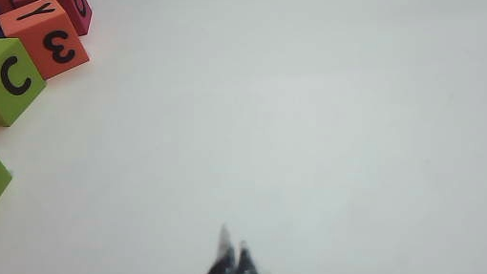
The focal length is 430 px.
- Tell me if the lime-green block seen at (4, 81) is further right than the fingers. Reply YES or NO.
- NO
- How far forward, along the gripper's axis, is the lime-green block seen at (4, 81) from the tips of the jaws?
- about 22.1 cm
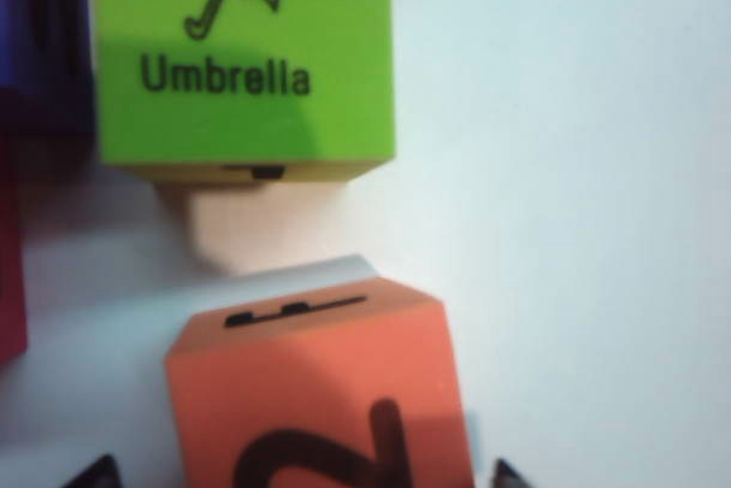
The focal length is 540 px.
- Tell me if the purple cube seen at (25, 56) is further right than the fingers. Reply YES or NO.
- NO
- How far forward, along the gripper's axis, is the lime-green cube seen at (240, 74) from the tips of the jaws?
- about 3.2 cm
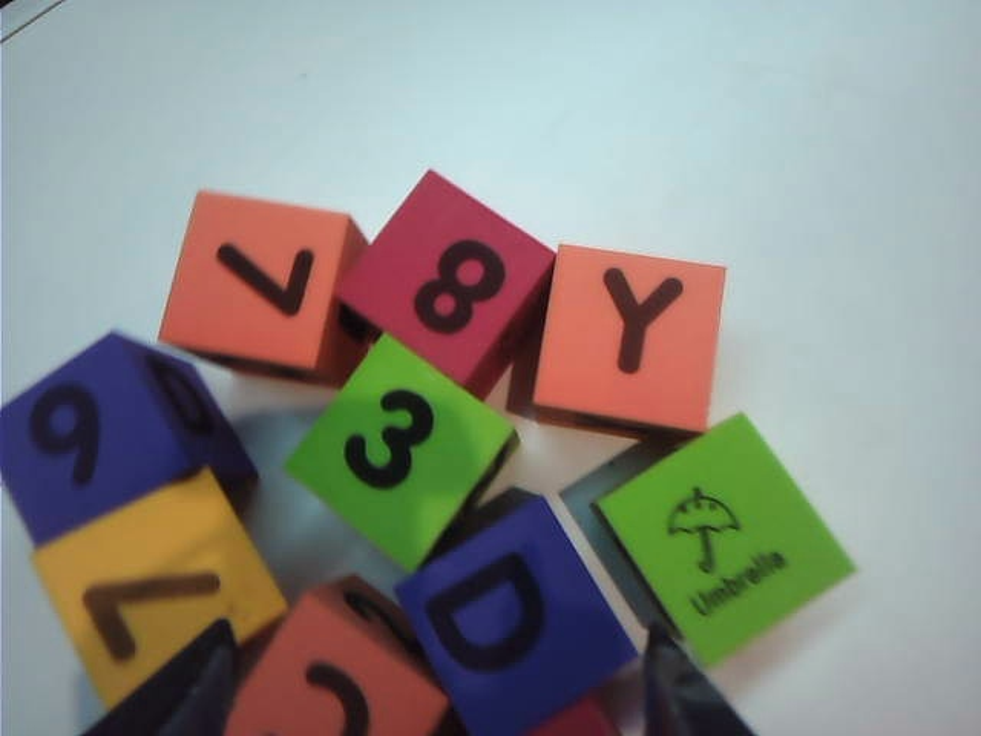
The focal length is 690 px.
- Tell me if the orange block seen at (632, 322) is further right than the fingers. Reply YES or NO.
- YES
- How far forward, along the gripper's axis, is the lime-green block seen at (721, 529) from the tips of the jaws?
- about 8.3 cm
